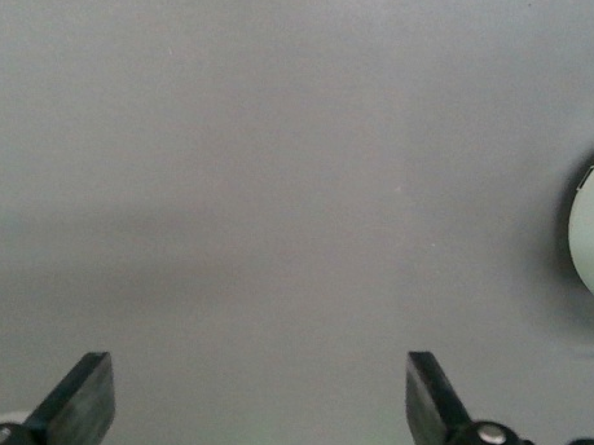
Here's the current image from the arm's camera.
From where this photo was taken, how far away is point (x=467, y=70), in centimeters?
57 cm
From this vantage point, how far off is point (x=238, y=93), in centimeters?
57 cm
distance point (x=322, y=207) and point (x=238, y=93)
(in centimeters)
17 cm
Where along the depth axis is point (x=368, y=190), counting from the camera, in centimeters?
61 cm
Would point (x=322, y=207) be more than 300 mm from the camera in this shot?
Yes
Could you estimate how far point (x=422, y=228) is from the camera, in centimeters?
63 cm
